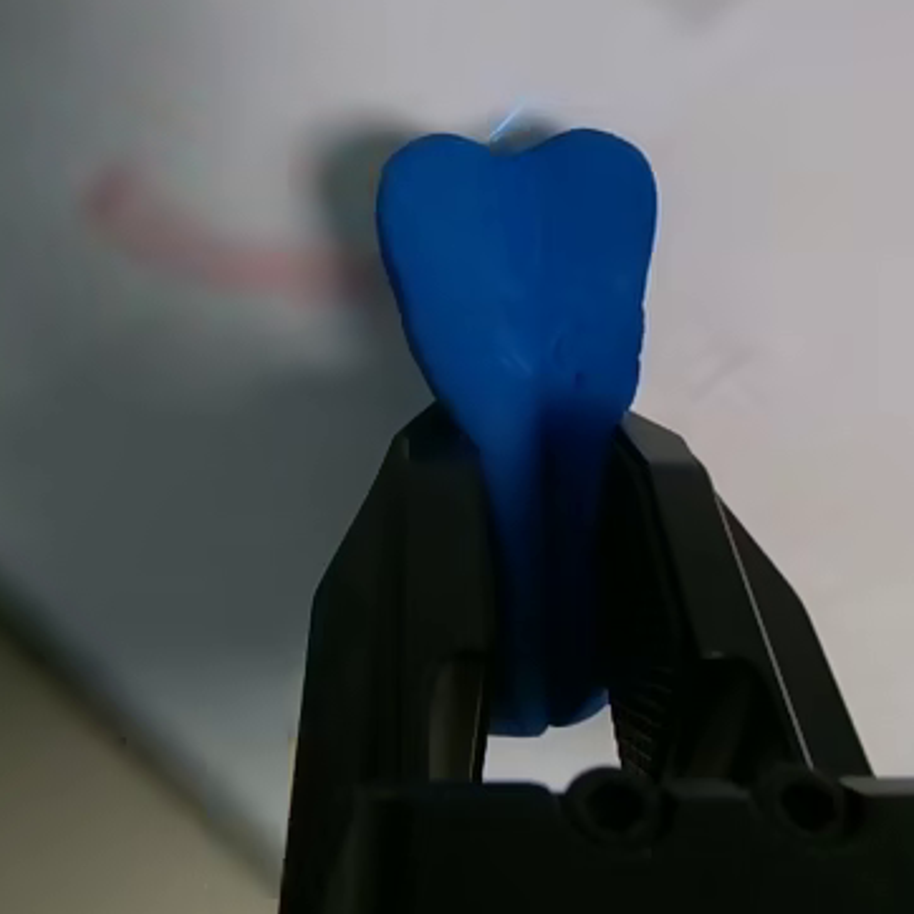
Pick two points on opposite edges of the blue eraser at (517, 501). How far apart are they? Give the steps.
Physical span ≈ 6.7 cm
Endpoints: (517, 155), (517, 733)
Span in the image = 733 − 155 = 578 px
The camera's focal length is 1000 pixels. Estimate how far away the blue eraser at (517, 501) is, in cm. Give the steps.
Depth = focal length × physical span ÷ span in the image = 1000 × 6.7 ÷ 578 = 11.6 cm
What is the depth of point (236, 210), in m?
0.138
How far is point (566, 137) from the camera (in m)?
0.115
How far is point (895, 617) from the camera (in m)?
0.146
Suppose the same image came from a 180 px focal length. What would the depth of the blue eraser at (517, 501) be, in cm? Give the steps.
Depth = focal length × physical span ÷ span in the image = 180 × 6.7 ÷ 578 = 2.1 cm
